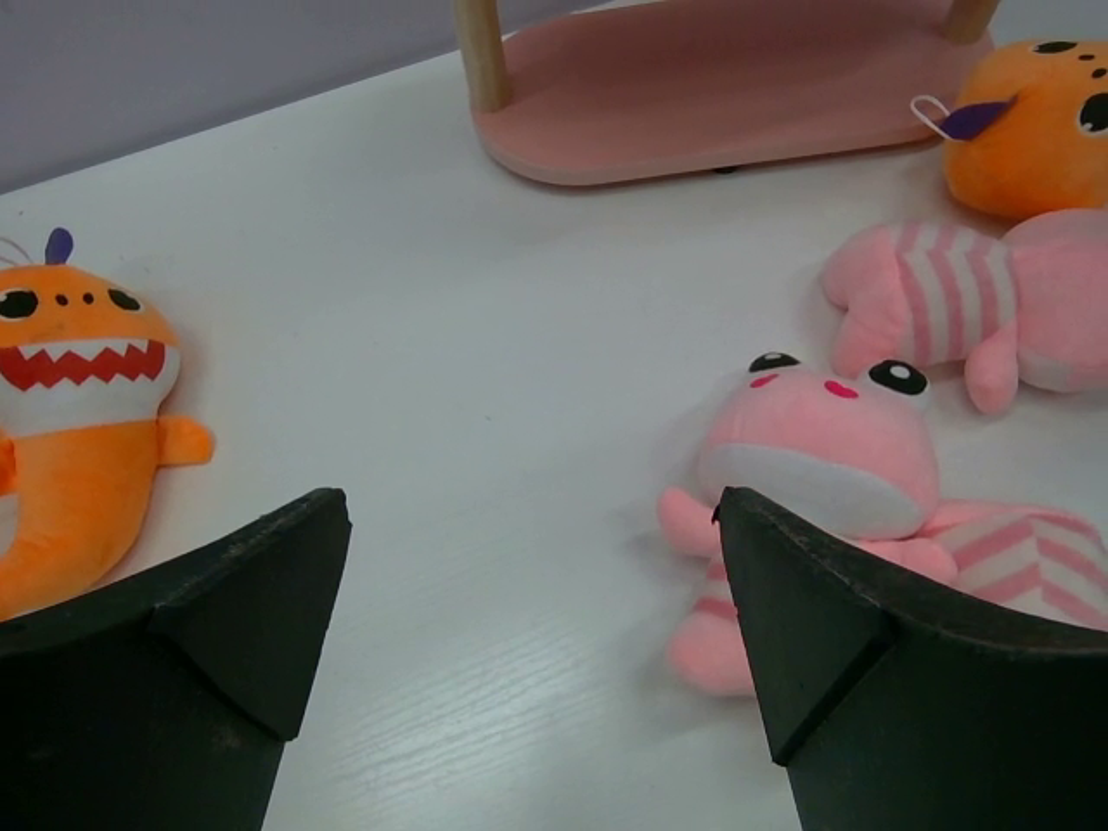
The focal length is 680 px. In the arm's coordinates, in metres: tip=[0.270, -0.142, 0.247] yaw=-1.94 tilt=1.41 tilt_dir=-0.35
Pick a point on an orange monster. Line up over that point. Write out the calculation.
Orange monster: at (90, 355)
Where the gripper would land: (588, 676)
Offset right in the image ≈ -0.276 m
Offset up in the image ≈ 0.164 m
Image right, in the arm's axes = (cos(yaw), sin(yaw)) = (cos(-1.94), sin(-1.94)) = (-0.361, -0.933)
Image up, in the arm's axes = (-sin(yaw), cos(yaw)) = (0.933, -0.361)
Move = offset right · image right + offset up · image up = -0.276 · (-0.361, -0.933) + 0.164 · (0.933, -0.361) = (0.253, 0.198) m
Goal = tip + move = (0.270, -0.142) + (0.253, 0.198) = (0.523, 0.056) m
Length of the move = √(0.253² + 0.198²) = 0.321 m
Lined up before moving (within 0.02 m)? 0.321 ≥ 0.02, so no
